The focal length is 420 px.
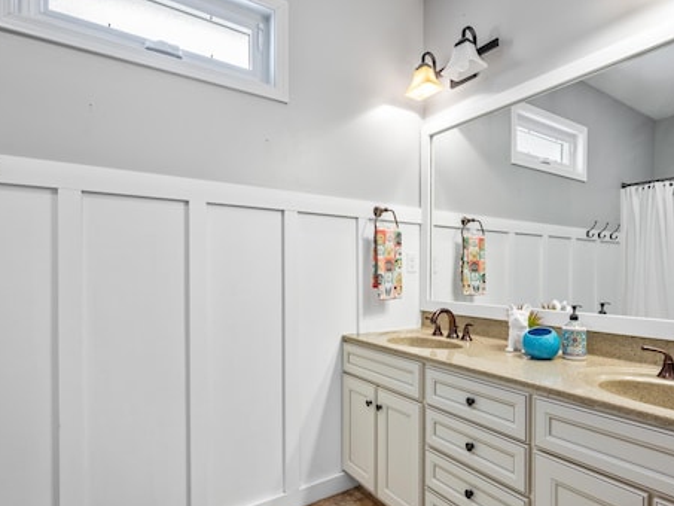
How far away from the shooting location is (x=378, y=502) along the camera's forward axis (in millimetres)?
2095

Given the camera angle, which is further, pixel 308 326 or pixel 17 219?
pixel 308 326

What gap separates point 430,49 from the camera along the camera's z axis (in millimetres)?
2558

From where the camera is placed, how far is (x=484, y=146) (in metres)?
2.21

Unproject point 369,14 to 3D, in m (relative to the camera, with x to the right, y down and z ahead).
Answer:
(0.20, -1.33, 2.41)

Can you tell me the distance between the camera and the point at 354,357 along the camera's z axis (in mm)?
2144

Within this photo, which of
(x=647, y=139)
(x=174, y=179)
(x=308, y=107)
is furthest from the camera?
(x=308, y=107)

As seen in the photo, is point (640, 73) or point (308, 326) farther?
point (308, 326)

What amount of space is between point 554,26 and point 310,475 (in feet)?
7.96

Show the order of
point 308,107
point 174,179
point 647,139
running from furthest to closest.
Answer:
point 308,107 > point 174,179 > point 647,139

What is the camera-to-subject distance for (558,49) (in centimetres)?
181

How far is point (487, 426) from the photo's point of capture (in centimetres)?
139

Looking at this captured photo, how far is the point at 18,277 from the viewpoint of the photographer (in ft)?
5.28

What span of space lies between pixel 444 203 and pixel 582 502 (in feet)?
5.45

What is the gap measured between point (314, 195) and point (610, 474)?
167cm

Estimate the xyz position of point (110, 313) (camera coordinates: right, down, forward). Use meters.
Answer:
(-0.86, 0.24, 1.74)

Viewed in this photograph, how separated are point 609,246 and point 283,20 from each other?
182 cm

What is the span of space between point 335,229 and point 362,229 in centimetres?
16

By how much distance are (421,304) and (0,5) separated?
2.20 meters

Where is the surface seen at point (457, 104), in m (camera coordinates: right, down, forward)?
(0.68, -0.82, 2.34)

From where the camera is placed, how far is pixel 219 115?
1.97 meters

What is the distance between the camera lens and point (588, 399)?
108 centimetres
